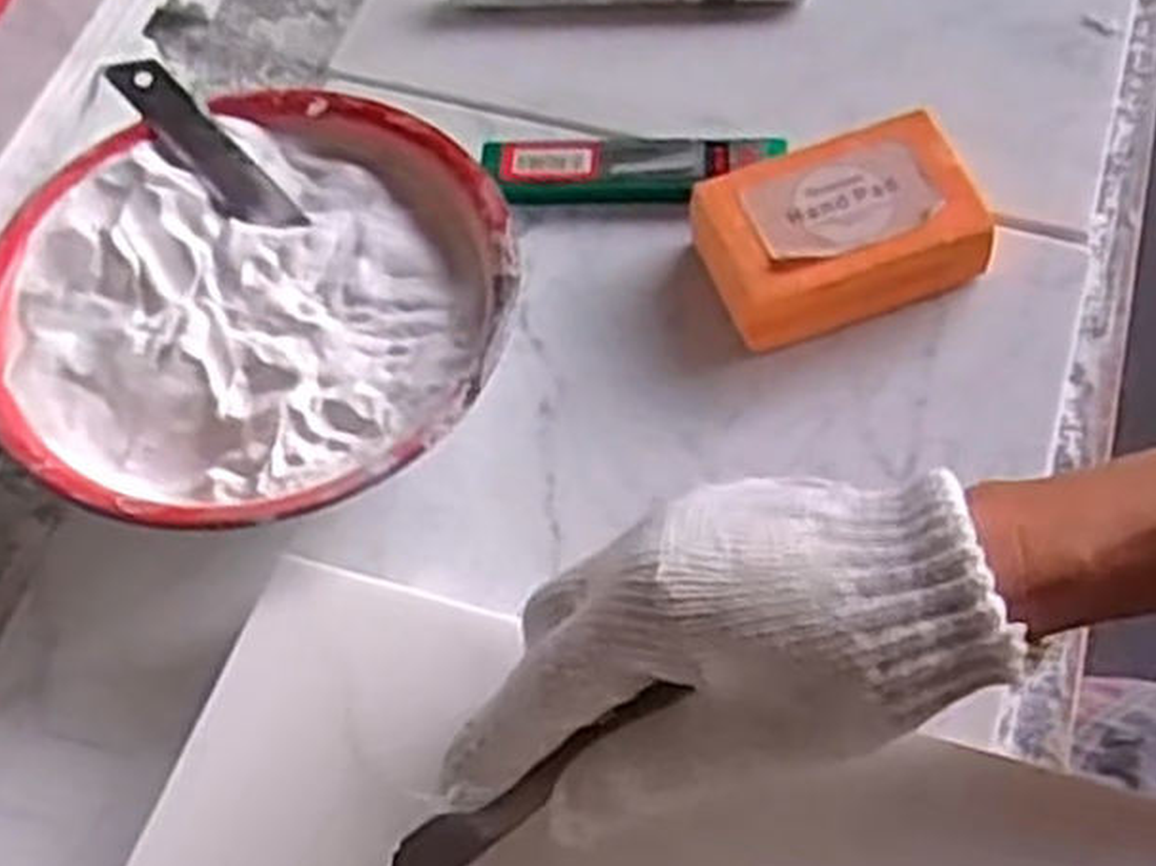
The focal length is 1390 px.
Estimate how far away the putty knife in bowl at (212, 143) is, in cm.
46.8
